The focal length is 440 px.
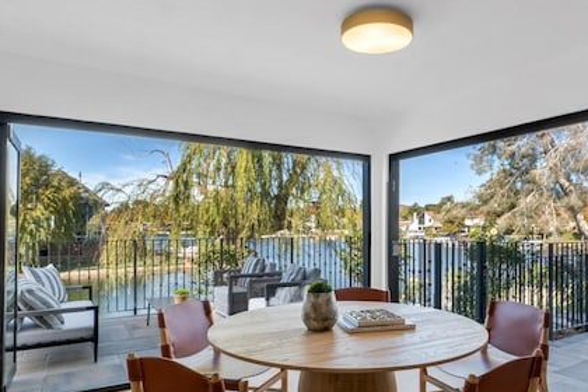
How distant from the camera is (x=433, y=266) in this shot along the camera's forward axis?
13.5 ft

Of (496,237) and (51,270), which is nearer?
(496,237)

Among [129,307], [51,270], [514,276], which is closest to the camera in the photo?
[514,276]

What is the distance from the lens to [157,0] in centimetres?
231

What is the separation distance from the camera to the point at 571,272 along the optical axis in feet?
10.4

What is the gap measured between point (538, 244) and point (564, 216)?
338 millimetres

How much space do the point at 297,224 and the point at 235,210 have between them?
0.66 m

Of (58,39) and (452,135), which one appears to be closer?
(58,39)

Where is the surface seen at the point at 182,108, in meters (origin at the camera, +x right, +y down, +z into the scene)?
(-0.86, -0.68, 3.61)

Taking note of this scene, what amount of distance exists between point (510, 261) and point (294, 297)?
6.73 ft

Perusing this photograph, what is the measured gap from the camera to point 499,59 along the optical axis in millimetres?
2840

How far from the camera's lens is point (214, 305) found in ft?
15.1

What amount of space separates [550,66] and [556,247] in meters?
1.32

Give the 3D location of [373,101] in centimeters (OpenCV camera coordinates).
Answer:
(72, -84, 388)

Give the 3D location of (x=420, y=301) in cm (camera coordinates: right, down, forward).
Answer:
(130, 108, 427)

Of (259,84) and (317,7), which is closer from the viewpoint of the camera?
(317,7)

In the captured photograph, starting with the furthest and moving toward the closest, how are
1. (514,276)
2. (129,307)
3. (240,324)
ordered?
(129,307)
(514,276)
(240,324)

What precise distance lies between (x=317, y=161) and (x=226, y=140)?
3.79ft

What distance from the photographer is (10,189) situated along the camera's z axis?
10.7ft

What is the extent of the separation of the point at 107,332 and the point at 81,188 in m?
1.49

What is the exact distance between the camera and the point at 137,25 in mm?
2600

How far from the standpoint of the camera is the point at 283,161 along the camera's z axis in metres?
4.58

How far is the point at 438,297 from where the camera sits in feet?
13.5
